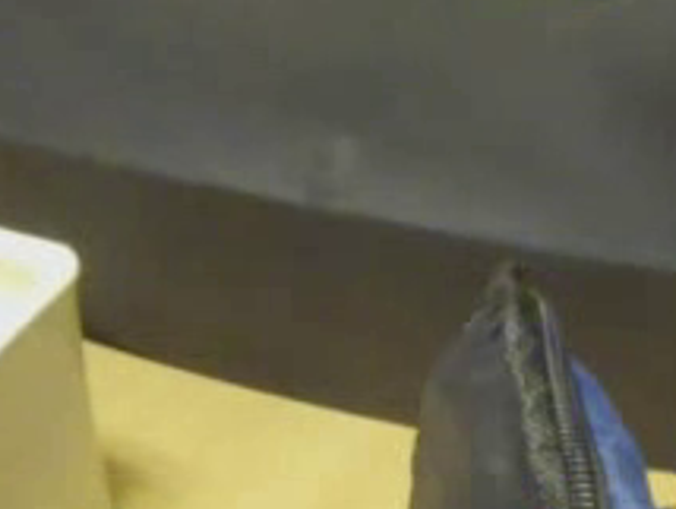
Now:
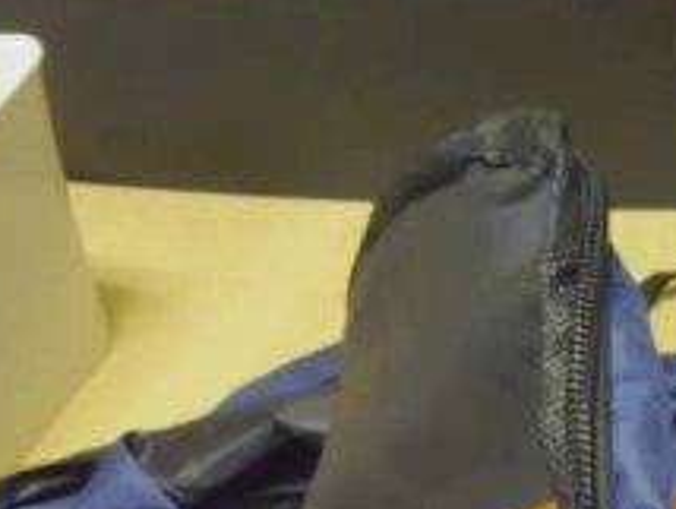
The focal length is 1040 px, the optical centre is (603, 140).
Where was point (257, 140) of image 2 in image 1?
[280, 361]
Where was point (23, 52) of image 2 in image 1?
[61, 263]
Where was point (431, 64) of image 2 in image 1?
[458, 318]
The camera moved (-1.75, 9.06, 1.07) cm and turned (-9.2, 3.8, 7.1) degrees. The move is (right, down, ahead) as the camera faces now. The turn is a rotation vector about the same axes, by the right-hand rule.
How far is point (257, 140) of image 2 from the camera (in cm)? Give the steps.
Same point in image 1: (280, 361)
Lens distortion: too large to triangulate
Estimated depth ≈ 70.1 cm
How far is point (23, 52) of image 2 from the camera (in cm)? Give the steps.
Same point in image 1: (61, 263)
Lens distortion: too large to triangulate
Estimated depth ≈ 47.2 cm
